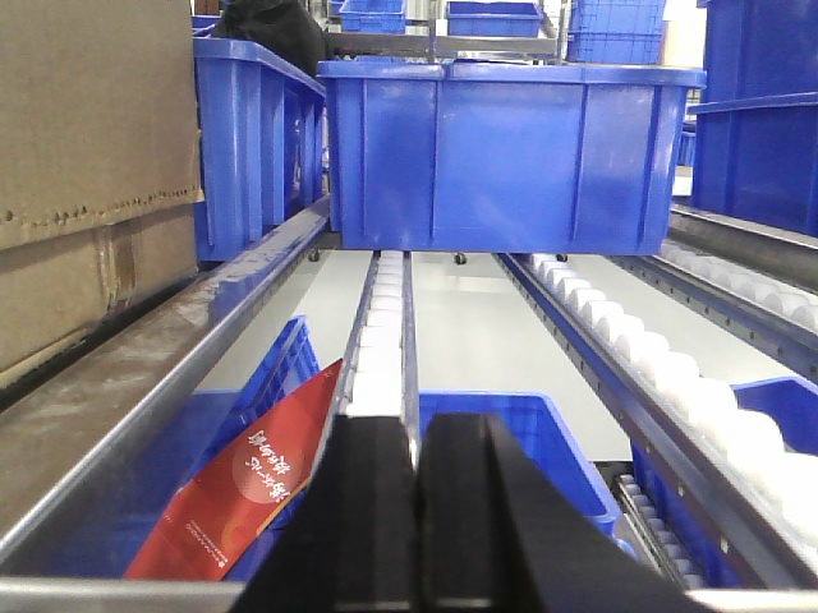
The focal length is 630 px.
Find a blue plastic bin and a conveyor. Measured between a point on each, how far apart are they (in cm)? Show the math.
Blue plastic bin: pixel (462, 156), depth ≈ 59.6 cm
Conveyor: pixel (125, 388), depth ≈ 23.9 cm
Gap across the image ≈ 22.4 cm
Depth gap = 59.6 - 23.9 = 35.7 cm
Total distance = sqrt(gap across the image^2 + depth gap^2) = sqrt(22.4^2 + 35.7^2) = 42.1 cm
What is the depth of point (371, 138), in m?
0.59
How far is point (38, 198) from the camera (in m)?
0.27
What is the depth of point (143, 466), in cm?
22.4
